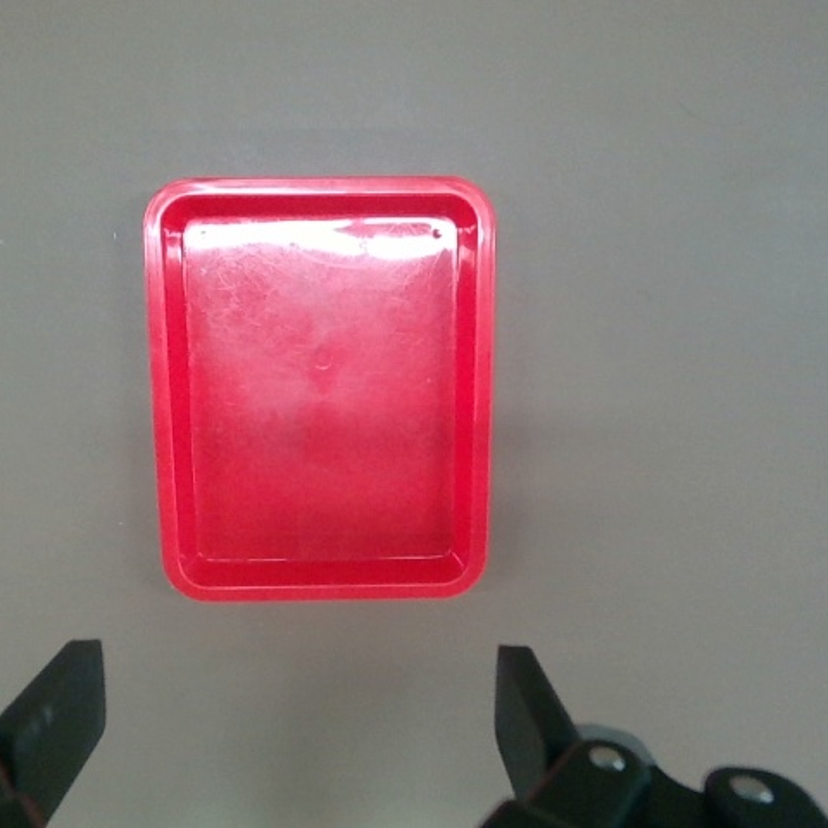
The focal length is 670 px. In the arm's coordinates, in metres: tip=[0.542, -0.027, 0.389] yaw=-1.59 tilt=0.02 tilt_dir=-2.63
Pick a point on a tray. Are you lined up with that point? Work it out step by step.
Tray: at (321, 306)
Where the gripper would land: (328, 425)
Error right in the picture ~ -0.004 m
Error up in the picture ~ 0.098 m
Picture right, in the arm's axes = (cos(yaw), sin(yaw)) = (cos(-1.59), sin(-1.59)) = (-0.019, -1.000)
Picture up, in the arm's axes = (-sin(yaw), cos(yaw)) = (1.000, -0.019)
Move = error right * picture right + error up * picture up = -0.004 * (-0.019, -1.000) + 0.098 * (1.000, -0.019) = (0.098, 0.002) m
Goal = tip + move = (0.542, -0.027) + (0.098, 0.002) = (0.640, -0.025) m
Length of the move = sqrt(0.098**2 + 0.002**2) = 0.098 m
Lined up (within 0.02 m)? 0.098 >= 0.02, so no
